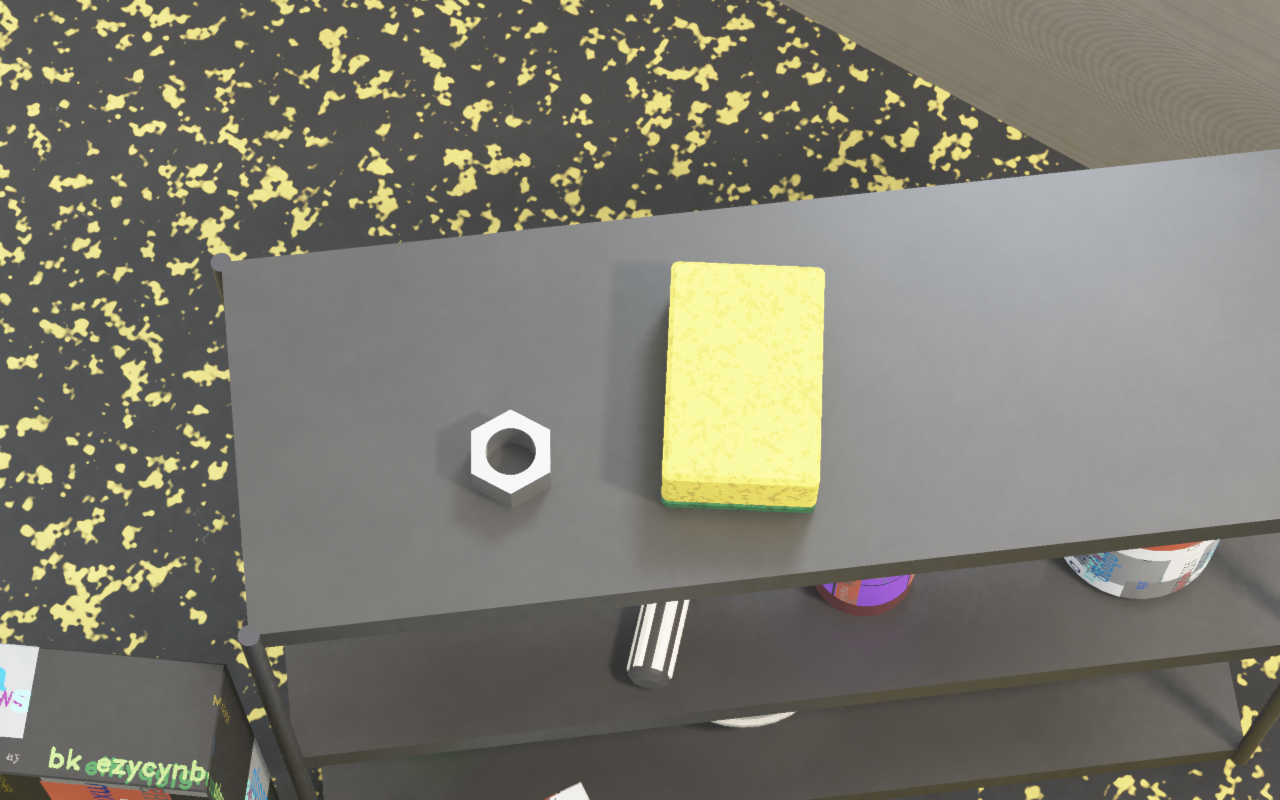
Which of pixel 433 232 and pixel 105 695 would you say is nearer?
pixel 105 695

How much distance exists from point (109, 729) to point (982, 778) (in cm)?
50.7

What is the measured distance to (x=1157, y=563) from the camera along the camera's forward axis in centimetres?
135.2

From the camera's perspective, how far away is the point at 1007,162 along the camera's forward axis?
67.34 inches

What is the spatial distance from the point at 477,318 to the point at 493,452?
0.202 feet

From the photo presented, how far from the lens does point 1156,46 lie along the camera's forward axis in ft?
5.135

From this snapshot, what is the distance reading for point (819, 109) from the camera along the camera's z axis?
1723mm

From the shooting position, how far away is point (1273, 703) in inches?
58.11

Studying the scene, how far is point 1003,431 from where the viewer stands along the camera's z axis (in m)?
1.244

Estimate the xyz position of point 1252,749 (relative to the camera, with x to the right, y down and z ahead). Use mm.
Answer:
(316, 180, 1544)

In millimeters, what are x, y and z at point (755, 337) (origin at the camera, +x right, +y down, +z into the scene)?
(47, -26, 1224)

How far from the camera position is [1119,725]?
5.124 feet

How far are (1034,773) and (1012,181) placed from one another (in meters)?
0.392

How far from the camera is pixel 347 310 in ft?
4.148

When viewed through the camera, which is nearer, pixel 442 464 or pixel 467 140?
pixel 442 464

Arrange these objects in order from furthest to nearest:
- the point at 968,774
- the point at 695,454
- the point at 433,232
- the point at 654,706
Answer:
the point at 433,232 > the point at 968,774 > the point at 654,706 > the point at 695,454

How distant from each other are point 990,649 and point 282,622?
35.8cm
